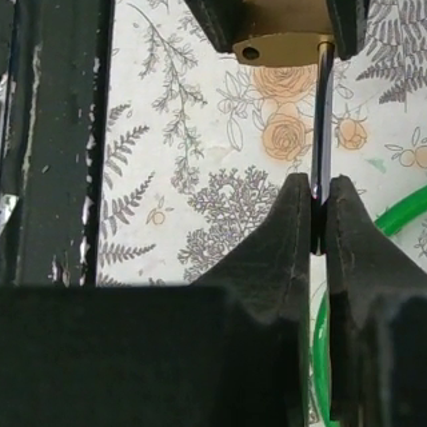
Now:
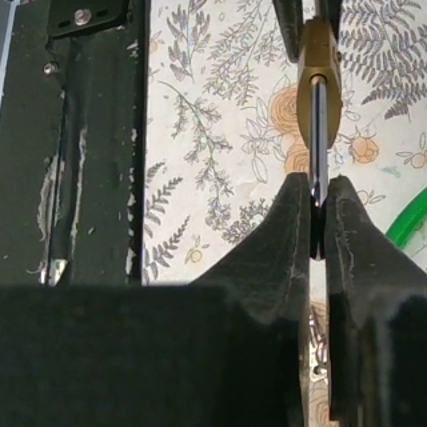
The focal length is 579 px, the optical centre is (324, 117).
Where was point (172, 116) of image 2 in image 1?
[142, 51]
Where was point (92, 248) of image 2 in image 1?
[46, 189]
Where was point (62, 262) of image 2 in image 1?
[12, 198]
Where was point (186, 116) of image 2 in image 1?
[157, 54]
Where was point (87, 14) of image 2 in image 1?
out of view
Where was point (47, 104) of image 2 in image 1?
out of view
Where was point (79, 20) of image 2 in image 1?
out of view
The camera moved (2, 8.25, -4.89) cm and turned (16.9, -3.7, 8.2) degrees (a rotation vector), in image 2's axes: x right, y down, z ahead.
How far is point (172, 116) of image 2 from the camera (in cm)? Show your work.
In image 1: (142, 51)
Lens distortion: small
Corrected for the turn = (142, 51) rotated by (-16.9, 3.7, -8.2) degrees = (185, 247)
Disparity in y = 247 - 116 = 131 px
Pixels from centre = 247 - 117 = 130 px
Depth = (focal length · move down - pixels from centre · move ahead) / disparity = (579 · 8.25 - 130 · (-4.89)) / 131 = (4776.75 - (-635.7)) / 131 = 5412.45 / 131 = 41.3 cm
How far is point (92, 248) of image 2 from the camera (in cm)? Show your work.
In image 1: (46, 189)
Lens distortion: small
Corrected for the turn = (46, 189) rotated by (-16.9, 3.7, -8.2) degrees = (93, 410)
Disparity in y = 410 - 248 = 162 px
Pixels from centre = 410 - 117 = 293 px
Depth = (focal length · move down - pixels from centre · move ahead) / disparity = (579 · 8.25 - 293 · (-4.89)) / 162 = (4776.75 - (-1432.77)) / 162 = 6209.52 / 162 = 38.3 cm
